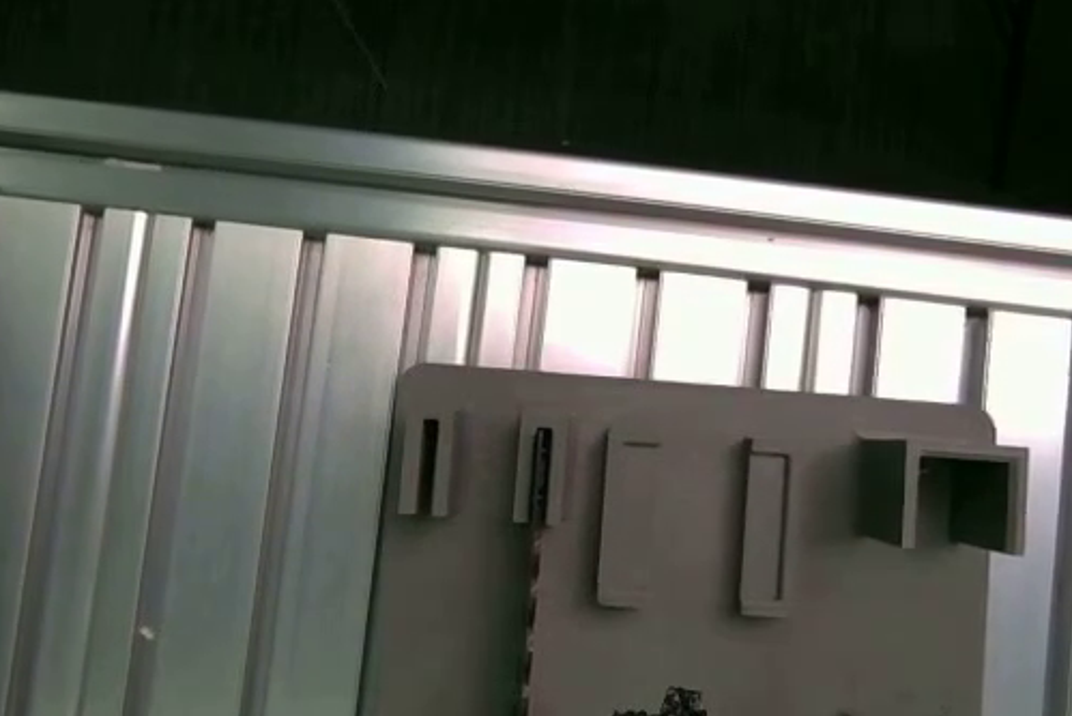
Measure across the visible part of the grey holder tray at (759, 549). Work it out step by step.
Physical size ≈ 20.9 cm
Edges: (375, 601), (985, 633)
Size in pixels = √((985 - 375)² + (633 - 601)²) = 611 px
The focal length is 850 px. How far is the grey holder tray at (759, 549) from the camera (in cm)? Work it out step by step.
Distance from the camera = focal length · physical size / size in pixels = 850 · 20.9 / 611 = 29.1 cm
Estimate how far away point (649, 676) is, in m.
0.287
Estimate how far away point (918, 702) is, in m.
0.288
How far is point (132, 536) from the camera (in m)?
0.291
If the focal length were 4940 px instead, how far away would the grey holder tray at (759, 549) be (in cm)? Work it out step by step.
Distance from the camera = focal length · physical size / size in pixels = 4940 · 20.9 / 611 = 169.0 cm
